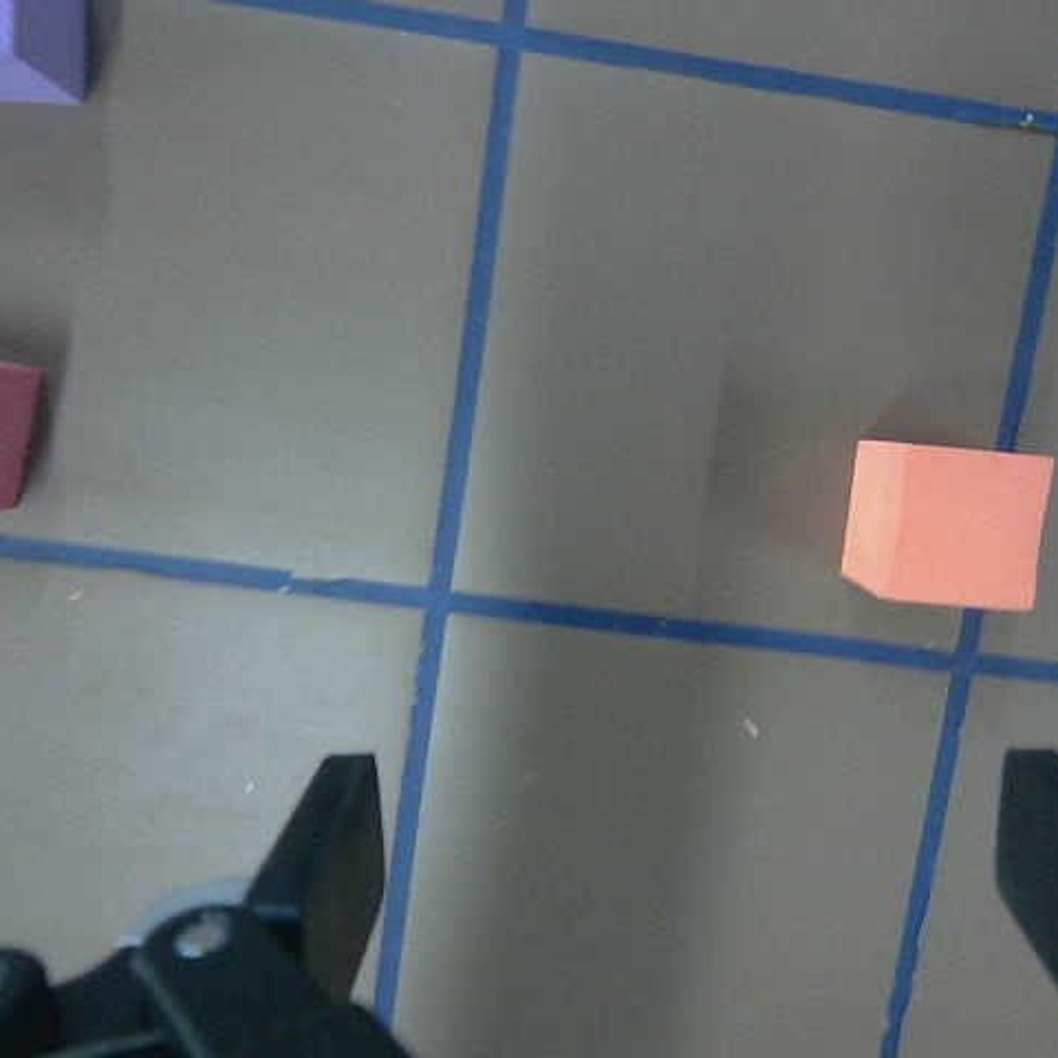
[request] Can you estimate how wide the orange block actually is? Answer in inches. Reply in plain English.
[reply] Width-wise, the orange block comes in at 3.1 in.
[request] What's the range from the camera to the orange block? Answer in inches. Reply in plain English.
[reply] The orange block appears at a camera distance of 16.0 in.
